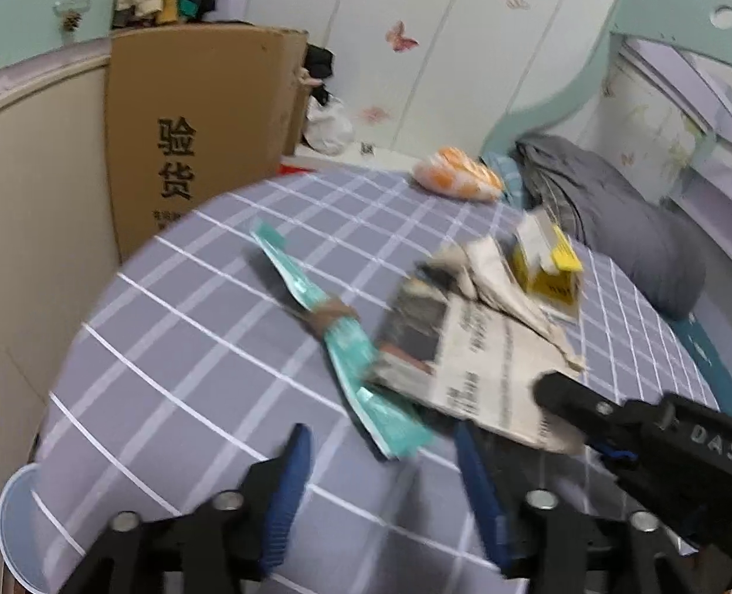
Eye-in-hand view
- Check whether the distance from the camera to the bed located at column 215, row 312 exceeds 3in. Return JSON.
- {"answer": true}
- Going by depth from the camera, is the spot at pixel column 560, row 214 the nearer one relative to the spot at pixel column 612, row 430? Return JSON.
- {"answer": false}
- Let me know the depth of the spot at pixel column 644, row 244. Give it in inches. Return JSON.
- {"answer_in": 37.6}
